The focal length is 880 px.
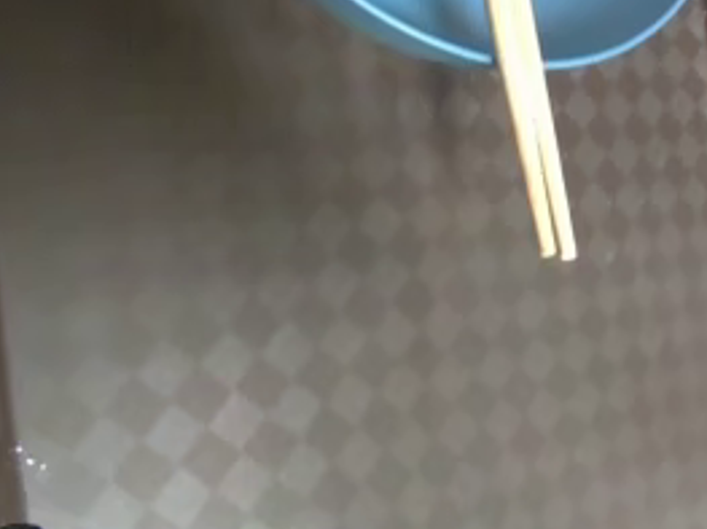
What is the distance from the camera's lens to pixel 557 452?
11.70 inches

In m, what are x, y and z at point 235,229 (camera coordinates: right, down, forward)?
(-0.033, -0.010, 0.258)

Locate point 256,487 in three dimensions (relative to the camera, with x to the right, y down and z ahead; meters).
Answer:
(-0.026, 0.063, 0.253)

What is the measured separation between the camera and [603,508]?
30.2 centimetres

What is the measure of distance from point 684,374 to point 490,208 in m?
0.106

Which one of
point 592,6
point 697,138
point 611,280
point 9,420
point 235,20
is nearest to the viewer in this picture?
point 9,420

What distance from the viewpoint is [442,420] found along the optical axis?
280mm

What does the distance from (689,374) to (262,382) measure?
0.560ft

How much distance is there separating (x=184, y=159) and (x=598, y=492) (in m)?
0.180

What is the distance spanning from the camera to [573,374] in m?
0.303

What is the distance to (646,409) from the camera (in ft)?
1.034

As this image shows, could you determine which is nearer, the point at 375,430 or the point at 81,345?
the point at 81,345

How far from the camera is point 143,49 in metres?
0.253

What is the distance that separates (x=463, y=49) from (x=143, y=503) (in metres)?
0.149

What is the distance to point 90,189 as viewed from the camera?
0.243m

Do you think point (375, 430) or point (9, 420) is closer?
point (9, 420)

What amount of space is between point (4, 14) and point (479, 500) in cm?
19.8

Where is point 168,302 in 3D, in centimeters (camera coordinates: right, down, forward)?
(-5.0, 1.0, 24.9)

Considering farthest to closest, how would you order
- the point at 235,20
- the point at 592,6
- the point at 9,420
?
the point at 592,6 → the point at 235,20 → the point at 9,420

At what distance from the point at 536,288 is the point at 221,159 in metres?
0.116

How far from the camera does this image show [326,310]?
0.878 feet

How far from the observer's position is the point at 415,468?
0.899 ft

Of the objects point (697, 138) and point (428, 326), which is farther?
point (697, 138)
